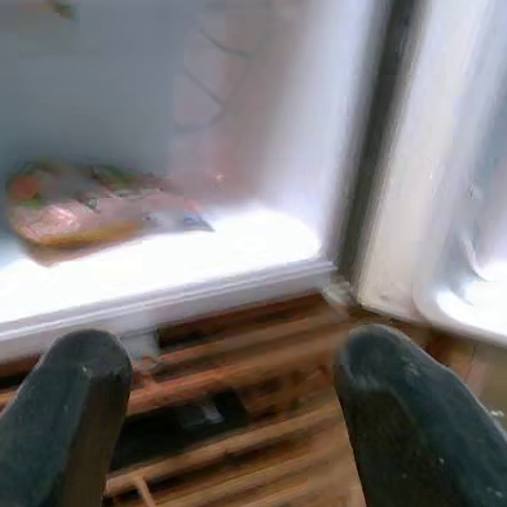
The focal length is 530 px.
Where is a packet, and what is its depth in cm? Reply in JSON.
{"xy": [98, 204], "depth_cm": 45.4}
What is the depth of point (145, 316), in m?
0.40
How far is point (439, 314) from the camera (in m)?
0.36
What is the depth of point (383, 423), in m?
0.08
